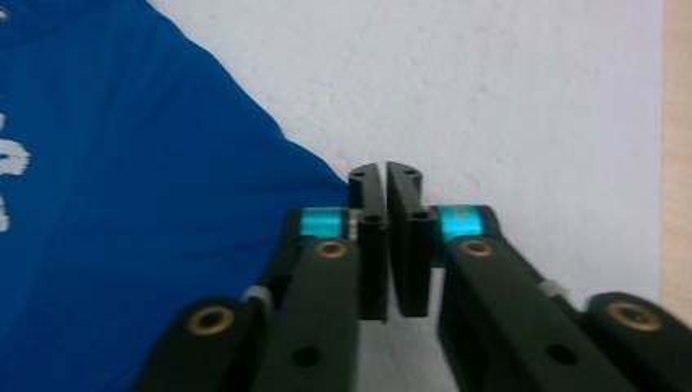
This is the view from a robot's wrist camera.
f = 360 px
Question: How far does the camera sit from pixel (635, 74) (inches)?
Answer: 5.4 in

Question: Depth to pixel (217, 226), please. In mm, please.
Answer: 119 mm

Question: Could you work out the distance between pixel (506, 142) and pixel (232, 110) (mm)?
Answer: 105 mm

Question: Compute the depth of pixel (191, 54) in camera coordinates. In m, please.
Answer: 0.154 m

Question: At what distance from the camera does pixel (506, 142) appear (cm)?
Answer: 12.8 cm

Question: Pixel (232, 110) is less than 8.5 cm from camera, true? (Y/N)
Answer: N

